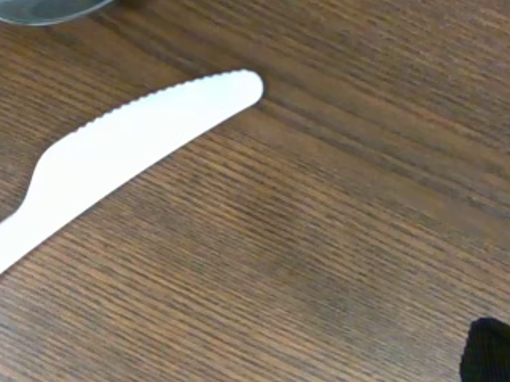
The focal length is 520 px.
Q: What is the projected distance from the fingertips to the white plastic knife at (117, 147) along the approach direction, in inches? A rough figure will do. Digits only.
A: 3
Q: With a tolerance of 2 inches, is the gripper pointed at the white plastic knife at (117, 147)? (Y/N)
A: Y
